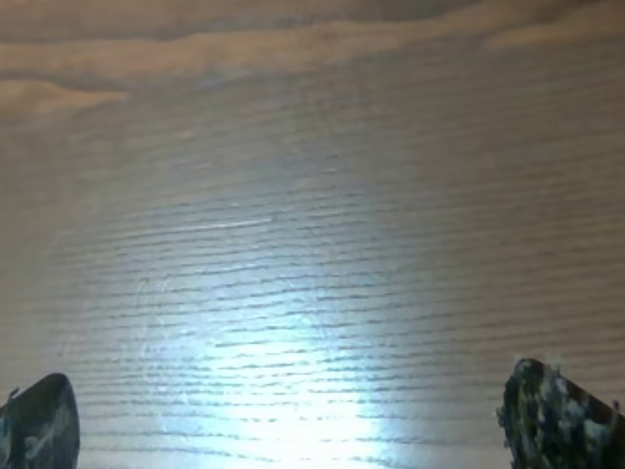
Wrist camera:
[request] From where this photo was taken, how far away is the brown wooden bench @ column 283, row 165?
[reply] The depth is 234 millimeters.
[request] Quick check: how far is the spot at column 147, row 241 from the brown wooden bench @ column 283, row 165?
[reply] Close to 67 millimeters.
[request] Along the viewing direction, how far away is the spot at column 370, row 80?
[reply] Estimated at 223 millimeters.
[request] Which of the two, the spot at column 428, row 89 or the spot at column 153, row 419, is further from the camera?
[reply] The more distant is the spot at column 153, row 419.
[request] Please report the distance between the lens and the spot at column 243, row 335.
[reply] Depth: 253 millimeters.
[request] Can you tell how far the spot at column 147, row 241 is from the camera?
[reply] That's 246 millimeters.
